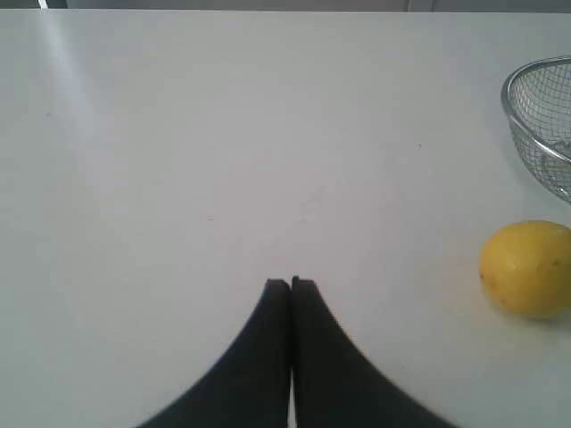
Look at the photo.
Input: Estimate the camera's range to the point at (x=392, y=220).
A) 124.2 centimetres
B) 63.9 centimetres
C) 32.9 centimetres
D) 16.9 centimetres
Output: C) 32.9 centimetres
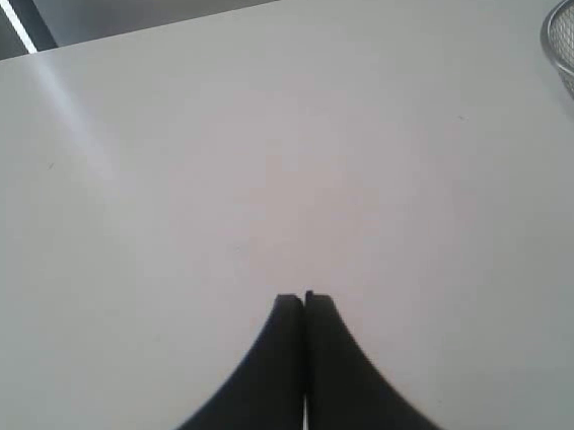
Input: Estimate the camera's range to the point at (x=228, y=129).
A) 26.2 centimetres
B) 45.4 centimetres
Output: B) 45.4 centimetres
